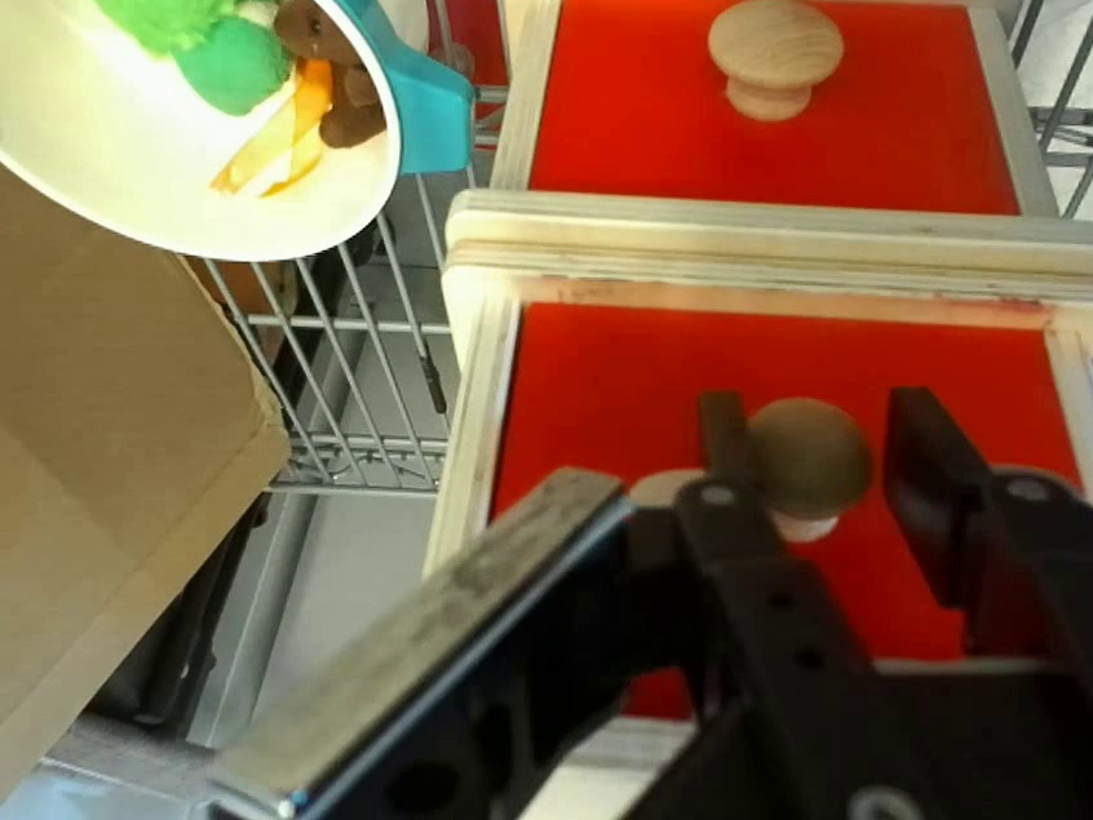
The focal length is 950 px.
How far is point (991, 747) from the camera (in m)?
0.09
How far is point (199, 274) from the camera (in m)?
0.42
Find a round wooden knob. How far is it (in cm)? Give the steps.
Position in the image: (773, 36)
Edges: (727, 75), (839, 31)
Size in the image = sqrt((839 - 727)**2 + (75 - 31)**2) = 120 px
Real size ~ 3.1 cm
Distance = focal length * real size / size in the image = 950 * 3.1 / 120 = 24.5 cm
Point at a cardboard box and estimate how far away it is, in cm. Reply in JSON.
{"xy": [61, 443], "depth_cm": 36.2}
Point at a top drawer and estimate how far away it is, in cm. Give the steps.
Position in the image: (911, 137)
Edges: (514, 66), (1020, 91)
Size in the image = sqrt((1020 - 514)**2 + (91 - 66)**2) = 507 px
Real size ~ 13.1 cm
Distance = focal length * real size / size in the image = 950 * 13.1 / 507 = 24.5 cm
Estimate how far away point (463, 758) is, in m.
0.09
